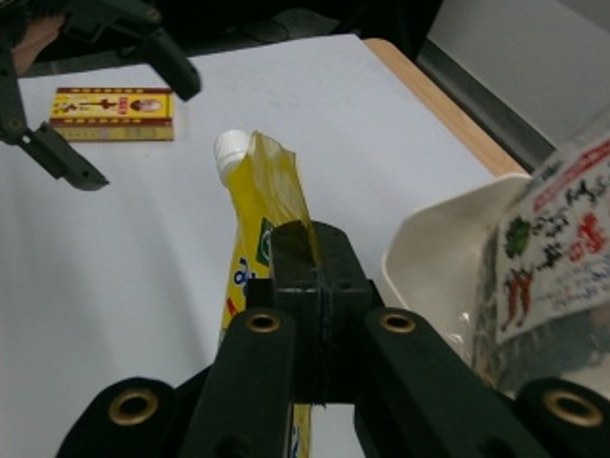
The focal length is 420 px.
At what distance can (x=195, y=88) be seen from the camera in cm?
24.8

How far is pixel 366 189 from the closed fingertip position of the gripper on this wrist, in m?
0.326

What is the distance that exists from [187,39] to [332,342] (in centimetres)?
165.7

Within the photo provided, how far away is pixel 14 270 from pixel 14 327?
5.1 centimetres

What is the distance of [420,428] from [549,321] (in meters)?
0.209

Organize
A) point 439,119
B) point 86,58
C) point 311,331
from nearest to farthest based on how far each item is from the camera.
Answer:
point 311,331
point 439,119
point 86,58

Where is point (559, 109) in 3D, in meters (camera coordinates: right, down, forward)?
(0.803, -0.379, 1.384)

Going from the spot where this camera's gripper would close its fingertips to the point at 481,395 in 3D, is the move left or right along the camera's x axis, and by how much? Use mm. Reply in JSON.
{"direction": "right", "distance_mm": 24}

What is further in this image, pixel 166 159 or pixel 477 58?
pixel 477 58

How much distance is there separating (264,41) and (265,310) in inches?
71.44

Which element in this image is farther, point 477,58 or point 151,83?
point 477,58

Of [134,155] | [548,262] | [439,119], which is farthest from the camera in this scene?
[439,119]

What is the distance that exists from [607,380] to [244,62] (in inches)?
19.20

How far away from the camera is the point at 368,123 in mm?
494

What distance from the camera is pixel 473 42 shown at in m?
1.557

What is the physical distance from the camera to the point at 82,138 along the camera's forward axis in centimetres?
40.2

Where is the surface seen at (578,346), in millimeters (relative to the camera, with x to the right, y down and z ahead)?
(130, 56, 209)

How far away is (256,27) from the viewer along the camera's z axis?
1.747 metres

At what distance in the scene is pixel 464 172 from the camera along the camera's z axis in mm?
467

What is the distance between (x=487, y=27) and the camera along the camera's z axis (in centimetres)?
149.0

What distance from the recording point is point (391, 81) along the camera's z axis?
1.816 feet

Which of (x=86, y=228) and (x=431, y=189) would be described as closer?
(x=86, y=228)

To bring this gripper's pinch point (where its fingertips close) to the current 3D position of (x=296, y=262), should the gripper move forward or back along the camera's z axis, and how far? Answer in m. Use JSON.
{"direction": "back", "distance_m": 0.021}

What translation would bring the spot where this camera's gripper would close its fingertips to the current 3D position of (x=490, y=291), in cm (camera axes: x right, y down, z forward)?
(12.9, 3.7, 18.6)

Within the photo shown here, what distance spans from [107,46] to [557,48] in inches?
56.77

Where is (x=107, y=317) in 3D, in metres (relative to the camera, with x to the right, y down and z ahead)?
(-0.151, 0.068, 0.304)

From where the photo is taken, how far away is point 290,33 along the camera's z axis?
1.760m
